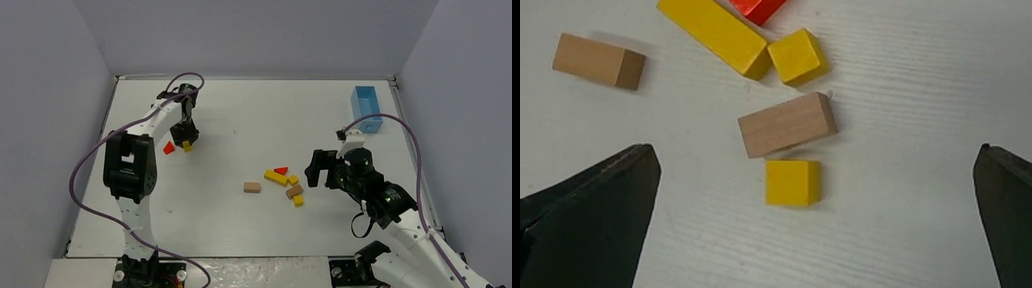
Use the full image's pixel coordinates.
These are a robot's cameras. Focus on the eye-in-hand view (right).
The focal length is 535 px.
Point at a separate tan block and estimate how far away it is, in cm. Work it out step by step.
Pixel: (598, 61)
Edge pixels: (555, 51), (642, 73)
Size in the image = √((642 − 555)² + (73 − 51)²) = 90 px
Real size ≈ 5.7 cm
Distance from the camera = focal length × real size / size in the image = 535 × 5.7 / 90 = 33.9 cm
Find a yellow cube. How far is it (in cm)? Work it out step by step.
Pixel: (795, 56)
Edge pixels: (776, 68), (820, 48)
Size in the image = √((820 − 776)² + (68 − 48)²) = 48 px
Real size ≈ 2.8 cm
Distance from the camera = focal length × real size / size in the image = 535 × 2.8 / 48 = 31.2 cm
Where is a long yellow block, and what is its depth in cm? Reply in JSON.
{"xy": [713, 28], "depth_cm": 31.6}
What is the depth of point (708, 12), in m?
0.318
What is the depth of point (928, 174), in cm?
29.9
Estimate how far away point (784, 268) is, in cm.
31.2
